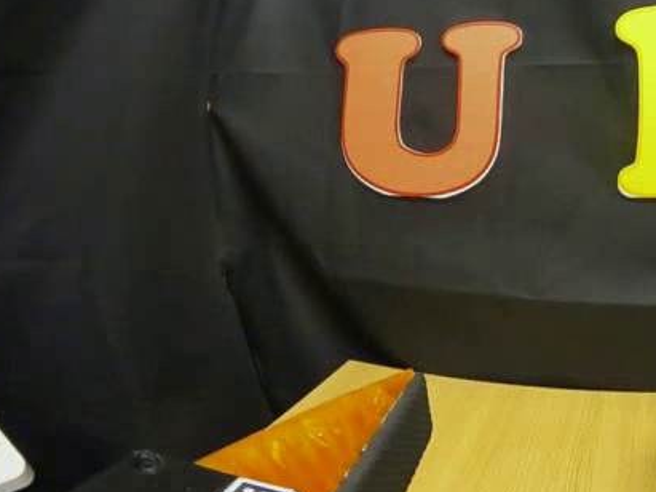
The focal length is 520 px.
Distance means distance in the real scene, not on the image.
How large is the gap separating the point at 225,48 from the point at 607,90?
685mm

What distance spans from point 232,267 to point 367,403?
82.0 cm

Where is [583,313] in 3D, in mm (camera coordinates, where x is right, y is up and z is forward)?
(318, -109, 588)

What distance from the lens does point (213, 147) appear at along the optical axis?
0.906 metres

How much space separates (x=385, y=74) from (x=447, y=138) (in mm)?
148

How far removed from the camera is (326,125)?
0.772m

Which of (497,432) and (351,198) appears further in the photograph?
(351,198)

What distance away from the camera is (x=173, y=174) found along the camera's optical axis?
33.89 inches

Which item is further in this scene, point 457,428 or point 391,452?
point 457,428

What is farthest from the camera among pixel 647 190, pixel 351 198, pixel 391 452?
pixel 351 198

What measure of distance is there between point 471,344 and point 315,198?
34.2 cm

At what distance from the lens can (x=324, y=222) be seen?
0.801 m

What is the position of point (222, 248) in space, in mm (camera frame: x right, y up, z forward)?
(-198, -11, 927)

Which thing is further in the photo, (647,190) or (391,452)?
(647,190)

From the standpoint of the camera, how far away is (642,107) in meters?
0.486

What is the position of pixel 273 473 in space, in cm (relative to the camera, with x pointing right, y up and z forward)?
(-1.8, -5.6, 10.3)

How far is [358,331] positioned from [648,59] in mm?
627

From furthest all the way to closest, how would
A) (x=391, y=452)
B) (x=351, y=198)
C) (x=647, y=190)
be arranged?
(x=351, y=198)
(x=647, y=190)
(x=391, y=452)

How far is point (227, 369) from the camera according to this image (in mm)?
932

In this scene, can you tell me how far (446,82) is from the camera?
642 mm

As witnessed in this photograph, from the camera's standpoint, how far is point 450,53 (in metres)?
0.630

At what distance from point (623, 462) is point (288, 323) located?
60.3 centimetres

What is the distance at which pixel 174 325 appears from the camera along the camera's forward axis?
0.874 m
